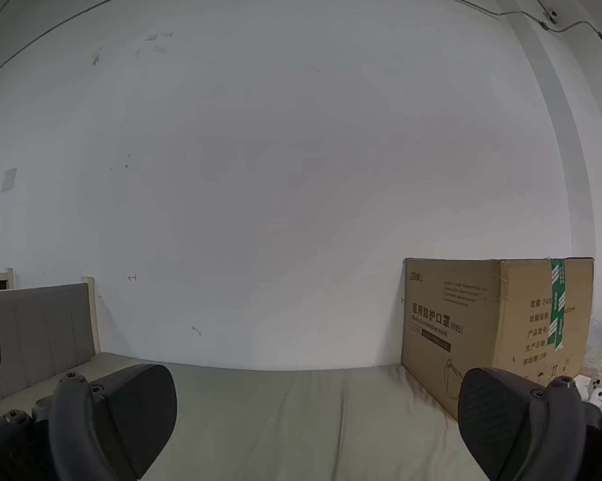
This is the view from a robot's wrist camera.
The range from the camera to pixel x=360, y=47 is 1.162 m.
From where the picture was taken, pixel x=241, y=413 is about 0.680 m away.
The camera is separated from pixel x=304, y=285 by 1.078 m.
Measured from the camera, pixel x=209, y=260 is 1.075 m away.
